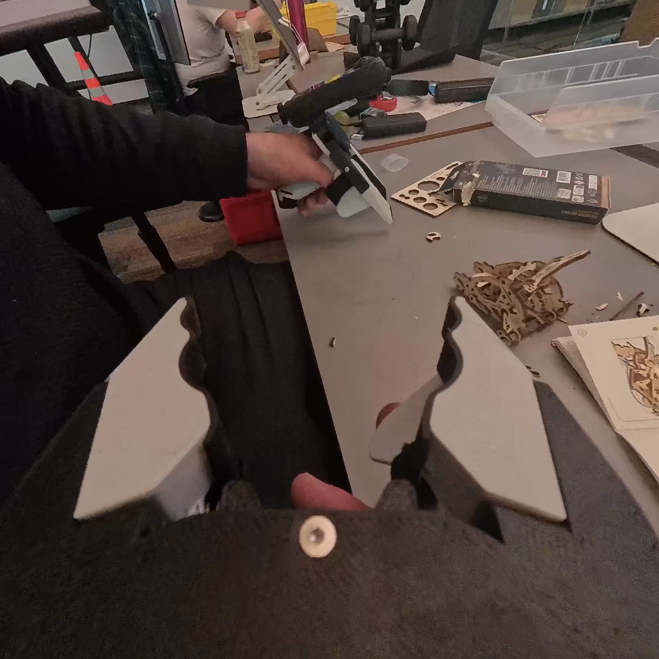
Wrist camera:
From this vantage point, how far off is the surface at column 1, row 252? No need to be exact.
Estimated at 20cm.
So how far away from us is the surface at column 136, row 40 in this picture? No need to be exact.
About 151cm.
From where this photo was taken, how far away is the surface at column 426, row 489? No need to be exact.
19cm.
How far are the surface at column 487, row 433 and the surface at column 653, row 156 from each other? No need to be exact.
That's roughly 71cm.
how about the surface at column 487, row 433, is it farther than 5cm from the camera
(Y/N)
Y
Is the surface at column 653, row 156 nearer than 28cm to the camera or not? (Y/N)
N
